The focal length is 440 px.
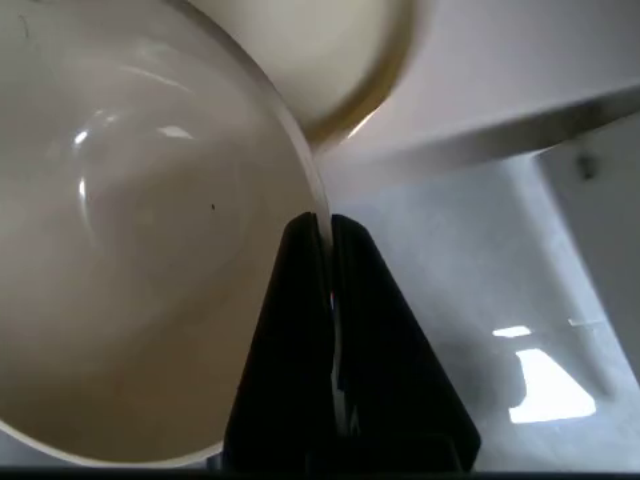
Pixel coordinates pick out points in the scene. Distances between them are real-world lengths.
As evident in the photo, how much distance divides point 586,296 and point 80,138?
61.1 cm

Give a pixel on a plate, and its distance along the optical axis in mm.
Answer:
(363, 54), 229 mm

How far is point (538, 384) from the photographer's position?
1.961 feet

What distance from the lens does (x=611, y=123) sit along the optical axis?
30.7cm

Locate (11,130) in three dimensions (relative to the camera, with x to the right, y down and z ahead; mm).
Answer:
(-114, -41, 153)

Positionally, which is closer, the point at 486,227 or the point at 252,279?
the point at 252,279

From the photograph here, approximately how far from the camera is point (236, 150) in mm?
155

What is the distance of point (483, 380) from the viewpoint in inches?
24.02

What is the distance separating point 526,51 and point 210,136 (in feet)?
0.53

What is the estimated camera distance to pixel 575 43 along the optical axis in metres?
0.21

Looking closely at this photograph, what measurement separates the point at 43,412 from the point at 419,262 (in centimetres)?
52.5

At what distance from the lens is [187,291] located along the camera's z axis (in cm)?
17.7

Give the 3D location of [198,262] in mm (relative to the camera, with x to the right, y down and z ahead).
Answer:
(-49, 9, 174)

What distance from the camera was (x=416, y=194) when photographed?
0.62 m

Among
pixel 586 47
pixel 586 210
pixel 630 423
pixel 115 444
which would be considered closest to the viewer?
pixel 115 444

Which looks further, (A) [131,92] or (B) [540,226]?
(B) [540,226]

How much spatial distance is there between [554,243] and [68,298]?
0.58 meters

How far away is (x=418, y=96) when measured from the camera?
0.23 metres
